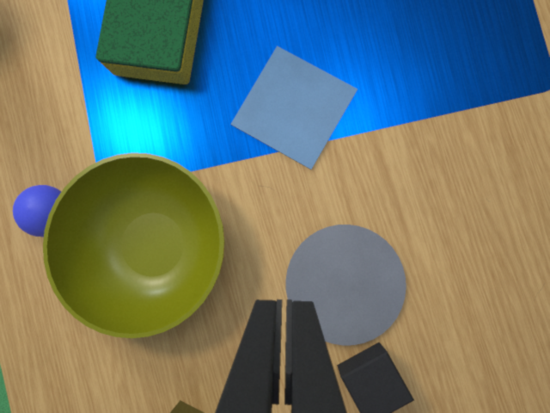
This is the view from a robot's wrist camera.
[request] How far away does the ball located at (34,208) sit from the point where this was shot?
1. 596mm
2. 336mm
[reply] 2
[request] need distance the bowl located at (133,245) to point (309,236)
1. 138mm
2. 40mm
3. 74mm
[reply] 1
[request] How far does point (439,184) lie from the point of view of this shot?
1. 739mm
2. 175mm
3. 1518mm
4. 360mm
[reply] 4
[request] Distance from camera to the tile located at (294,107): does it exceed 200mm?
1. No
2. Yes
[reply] 2
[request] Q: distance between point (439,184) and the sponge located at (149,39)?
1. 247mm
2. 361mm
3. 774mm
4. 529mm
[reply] 1
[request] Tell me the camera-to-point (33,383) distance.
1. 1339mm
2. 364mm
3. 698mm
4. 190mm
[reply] 2
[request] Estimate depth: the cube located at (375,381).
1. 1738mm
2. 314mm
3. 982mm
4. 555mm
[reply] 2
